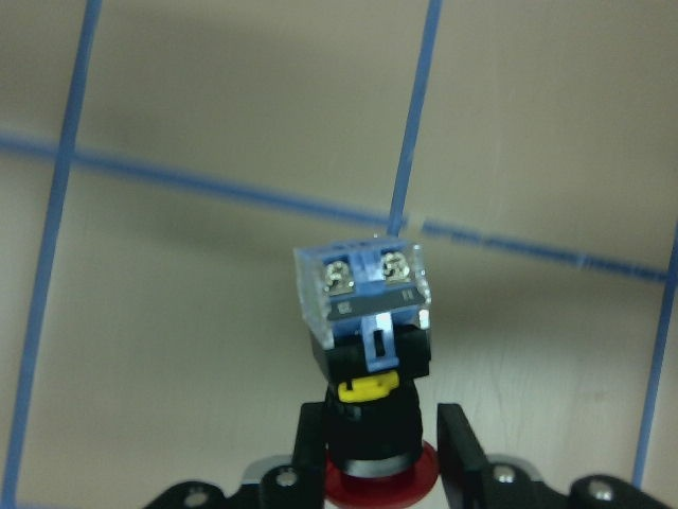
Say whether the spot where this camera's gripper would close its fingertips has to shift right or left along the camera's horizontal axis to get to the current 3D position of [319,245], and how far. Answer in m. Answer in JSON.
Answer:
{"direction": "left", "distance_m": 0.029}

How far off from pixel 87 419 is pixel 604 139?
1.469ft

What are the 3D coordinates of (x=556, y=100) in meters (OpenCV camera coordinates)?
(0.170, -0.124, 0.389)

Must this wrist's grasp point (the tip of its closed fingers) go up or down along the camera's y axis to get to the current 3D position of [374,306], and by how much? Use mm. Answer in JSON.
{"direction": "up", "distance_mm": 44}

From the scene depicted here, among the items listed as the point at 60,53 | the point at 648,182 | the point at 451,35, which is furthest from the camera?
the point at 648,182

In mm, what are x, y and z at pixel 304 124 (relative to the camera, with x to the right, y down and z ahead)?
(-28, -98, 364)

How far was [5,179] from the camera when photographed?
33.7 centimetres

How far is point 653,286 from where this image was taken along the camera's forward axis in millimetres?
403

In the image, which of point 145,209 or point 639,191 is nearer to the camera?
point 145,209

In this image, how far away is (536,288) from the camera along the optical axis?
39.1cm

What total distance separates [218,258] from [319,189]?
0.295 ft

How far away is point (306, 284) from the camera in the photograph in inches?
5.49

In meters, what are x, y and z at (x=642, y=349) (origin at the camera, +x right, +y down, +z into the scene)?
(0.247, 0.076, 0.403)

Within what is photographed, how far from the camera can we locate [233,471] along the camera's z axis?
14.32 inches

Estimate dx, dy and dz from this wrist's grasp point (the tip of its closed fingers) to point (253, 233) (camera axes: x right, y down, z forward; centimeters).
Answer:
(-7.7, -7.4, 20.1)

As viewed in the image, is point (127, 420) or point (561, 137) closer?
point (127, 420)

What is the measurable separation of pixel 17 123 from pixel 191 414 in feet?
0.777

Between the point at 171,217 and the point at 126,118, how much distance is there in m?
0.076

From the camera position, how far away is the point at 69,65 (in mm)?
341

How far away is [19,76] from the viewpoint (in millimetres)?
337

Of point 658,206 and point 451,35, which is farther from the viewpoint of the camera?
point 658,206

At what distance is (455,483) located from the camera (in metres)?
0.124

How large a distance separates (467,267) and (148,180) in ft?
0.808

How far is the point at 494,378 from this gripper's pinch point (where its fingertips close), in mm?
255

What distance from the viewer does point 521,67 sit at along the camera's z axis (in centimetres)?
38.4

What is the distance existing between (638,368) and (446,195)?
21.5cm

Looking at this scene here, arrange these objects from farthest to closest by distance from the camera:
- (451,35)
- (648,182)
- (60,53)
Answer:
(648,182) → (451,35) → (60,53)
